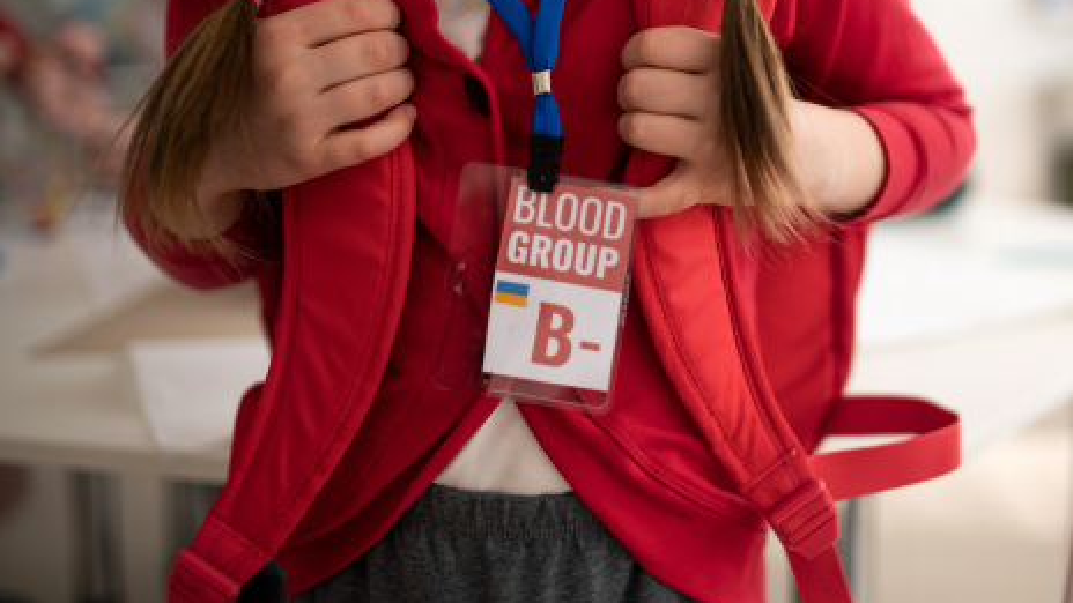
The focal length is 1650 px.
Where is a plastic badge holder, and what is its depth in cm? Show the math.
Location: (537, 287)
Opposite edges: (523, 172), (530, 400)
Span in pixels = √((530 − 523)² + (400 − 172)²) = 228 px
Real span ≈ 10.7 cm
Depth = focal length × real span / span in pixels = 1650 × 10.7 / 228 = 77.4 cm
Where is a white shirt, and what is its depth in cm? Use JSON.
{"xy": [465, 33], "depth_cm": 79.5}
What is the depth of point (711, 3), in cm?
77.9
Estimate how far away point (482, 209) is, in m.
0.776
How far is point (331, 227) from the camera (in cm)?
78.9
